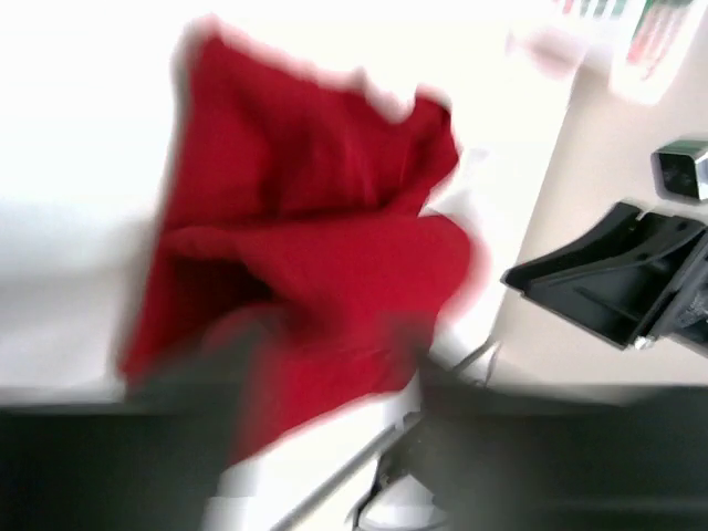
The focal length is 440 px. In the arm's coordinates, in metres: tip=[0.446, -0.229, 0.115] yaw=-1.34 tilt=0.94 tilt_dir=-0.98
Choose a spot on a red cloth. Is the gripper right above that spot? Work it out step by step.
Red cloth: pixel (301, 190)
Going straight down, the gripper lands at: (169, 232)
Gap right in the picture ~ 0.077 m
Gap up in the picture ~ -0.004 m
Picture right, in the arm's axes = (cos(yaw), sin(yaw)) = (cos(-1.34), sin(-1.34)) = (0.229, -0.973)
Picture up, in the arm's axes = (-sin(yaw), cos(yaw)) = (0.973, 0.229)
Move = gap right * picture right + gap up * picture up = 0.077 * (0.229, -0.973) + (-0.004) * (0.973, 0.229) = (0.014, -0.076) m
Target = tip + move = (0.446, -0.229) + (0.014, -0.076) = (0.460, -0.305) m
Length of the move = sqrt(0.014**2 + (-0.076)**2) = 0.077 m
Lined up (within 0.02 m)? 0.077 >= 0.02, so no
